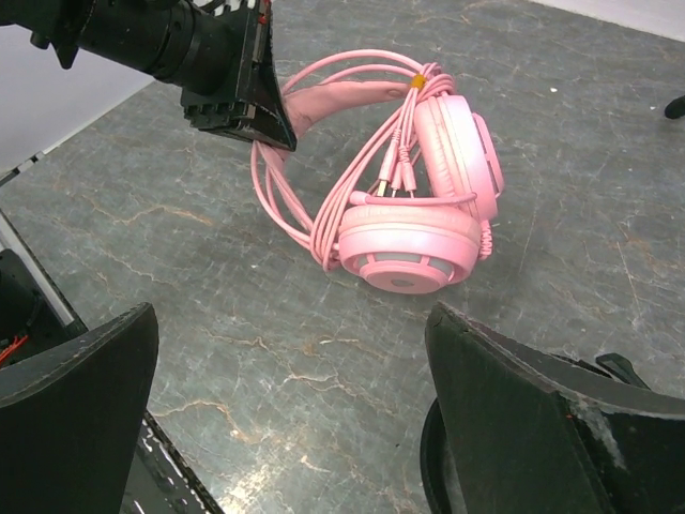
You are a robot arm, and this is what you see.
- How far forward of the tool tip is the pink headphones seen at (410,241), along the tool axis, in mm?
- 123 millimetres.
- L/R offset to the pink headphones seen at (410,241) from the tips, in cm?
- 8 centimetres right.
